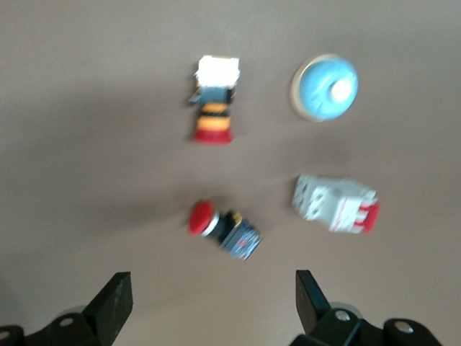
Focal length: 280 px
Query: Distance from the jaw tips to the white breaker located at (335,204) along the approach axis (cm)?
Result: 12.2
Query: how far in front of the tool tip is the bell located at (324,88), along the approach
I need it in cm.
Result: 11.8
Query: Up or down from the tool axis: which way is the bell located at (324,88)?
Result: up
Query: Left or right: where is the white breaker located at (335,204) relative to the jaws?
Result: right
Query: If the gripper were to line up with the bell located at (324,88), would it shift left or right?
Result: right
